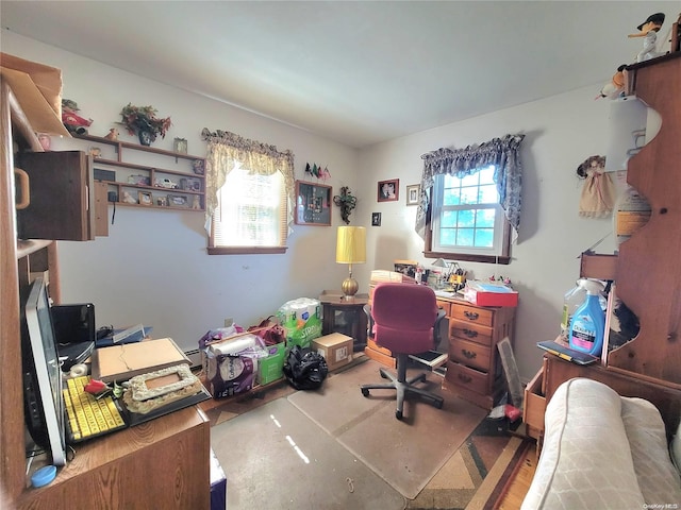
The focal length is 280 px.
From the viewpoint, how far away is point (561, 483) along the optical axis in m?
0.60

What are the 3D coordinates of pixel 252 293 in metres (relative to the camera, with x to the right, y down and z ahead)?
(-0.93, 0.41, 3.00)

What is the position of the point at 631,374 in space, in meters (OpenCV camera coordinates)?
(0.97, 0.40, 0.94)

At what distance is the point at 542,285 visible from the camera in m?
2.38

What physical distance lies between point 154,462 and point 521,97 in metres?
3.13

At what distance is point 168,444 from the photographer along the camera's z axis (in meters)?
0.76

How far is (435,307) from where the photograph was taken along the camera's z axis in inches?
77.6

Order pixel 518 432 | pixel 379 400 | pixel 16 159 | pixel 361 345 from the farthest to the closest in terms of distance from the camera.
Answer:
pixel 361 345, pixel 379 400, pixel 518 432, pixel 16 159

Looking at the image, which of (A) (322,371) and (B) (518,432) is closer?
(B) (518,432)

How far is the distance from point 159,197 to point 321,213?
5.77 feet

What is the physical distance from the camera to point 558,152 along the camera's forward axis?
2.27m

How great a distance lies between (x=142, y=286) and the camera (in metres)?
2.32

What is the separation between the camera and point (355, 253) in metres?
3.06

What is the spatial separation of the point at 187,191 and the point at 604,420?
2841mm

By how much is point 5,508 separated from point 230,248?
2.34 metres

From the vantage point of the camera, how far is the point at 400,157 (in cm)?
336

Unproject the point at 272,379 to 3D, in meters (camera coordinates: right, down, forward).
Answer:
(-0.57, 1.06, 2.38)

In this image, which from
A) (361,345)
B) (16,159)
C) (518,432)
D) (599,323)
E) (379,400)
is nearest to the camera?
(16,159)

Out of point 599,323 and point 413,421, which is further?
point 413,421

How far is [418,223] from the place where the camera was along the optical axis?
3.08 meters

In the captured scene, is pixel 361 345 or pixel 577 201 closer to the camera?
pixel 577 201

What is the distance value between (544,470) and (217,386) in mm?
2052

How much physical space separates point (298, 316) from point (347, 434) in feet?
3.91
